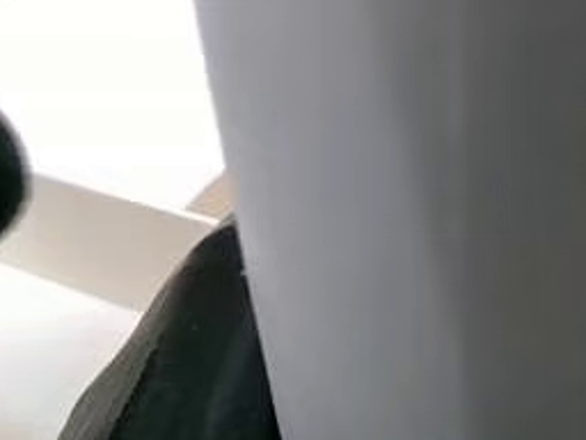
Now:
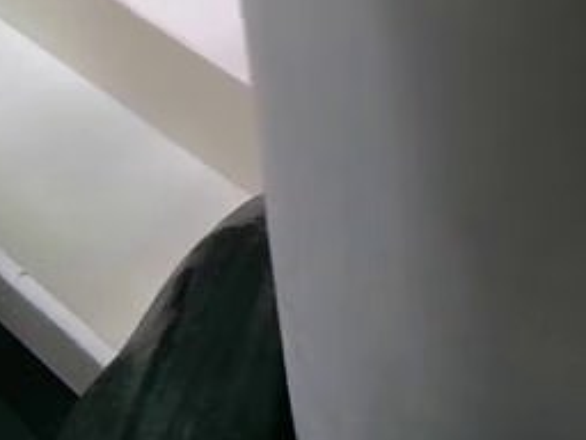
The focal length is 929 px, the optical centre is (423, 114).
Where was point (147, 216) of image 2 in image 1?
out of view
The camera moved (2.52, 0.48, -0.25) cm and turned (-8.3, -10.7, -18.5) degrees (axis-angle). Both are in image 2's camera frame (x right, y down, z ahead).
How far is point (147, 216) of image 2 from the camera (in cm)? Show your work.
Match in image 1: out of view, so can't triangulate
Depth ≈ 17.9 cm
